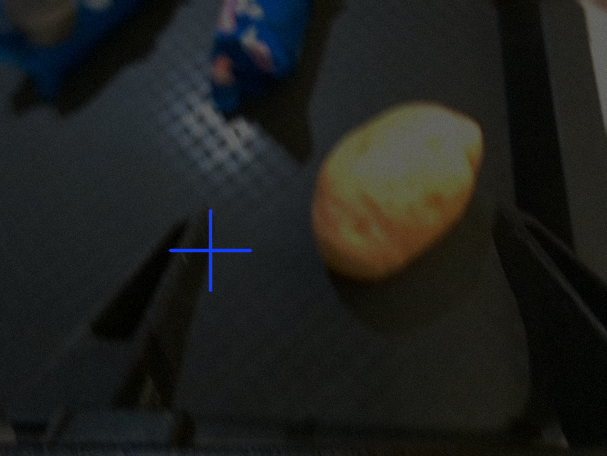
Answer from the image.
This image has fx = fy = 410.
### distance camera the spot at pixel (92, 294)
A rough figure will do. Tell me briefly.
Looks like 8in.

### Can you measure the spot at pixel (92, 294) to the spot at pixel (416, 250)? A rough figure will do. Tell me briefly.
Best guess: 6in.

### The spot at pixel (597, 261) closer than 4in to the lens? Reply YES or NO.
NO.

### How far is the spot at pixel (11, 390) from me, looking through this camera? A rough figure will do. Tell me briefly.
Roughly 8in from the viewpoint.

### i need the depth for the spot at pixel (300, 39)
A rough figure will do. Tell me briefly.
Somewhere near 9in.

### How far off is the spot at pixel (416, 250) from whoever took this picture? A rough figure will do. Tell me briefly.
7in from the camera.

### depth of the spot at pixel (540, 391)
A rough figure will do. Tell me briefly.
Roughly 7in from the viewpoint.

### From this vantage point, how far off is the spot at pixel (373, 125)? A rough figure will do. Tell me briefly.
That's 7in.

